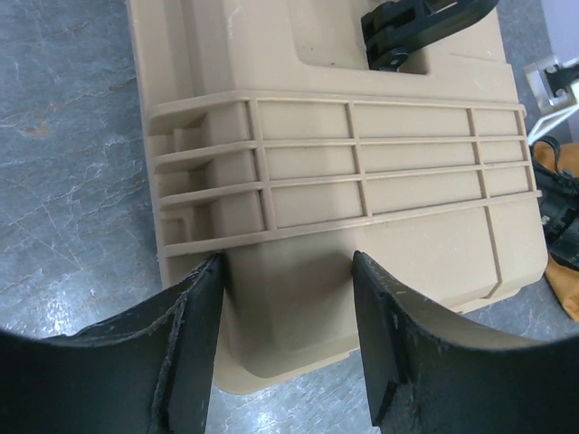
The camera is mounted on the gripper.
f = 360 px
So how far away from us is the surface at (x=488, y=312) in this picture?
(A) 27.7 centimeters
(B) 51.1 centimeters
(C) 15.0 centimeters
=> (B)
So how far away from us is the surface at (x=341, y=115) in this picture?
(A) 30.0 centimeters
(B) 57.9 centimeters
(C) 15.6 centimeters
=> (C)
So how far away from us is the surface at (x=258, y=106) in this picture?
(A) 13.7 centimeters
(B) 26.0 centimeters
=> (A)
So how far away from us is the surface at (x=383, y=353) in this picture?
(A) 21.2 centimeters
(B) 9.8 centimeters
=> (B)
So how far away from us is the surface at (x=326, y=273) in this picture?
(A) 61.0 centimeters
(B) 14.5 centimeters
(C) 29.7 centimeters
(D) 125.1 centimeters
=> (B)
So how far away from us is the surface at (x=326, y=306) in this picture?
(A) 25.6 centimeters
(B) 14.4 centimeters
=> (B)
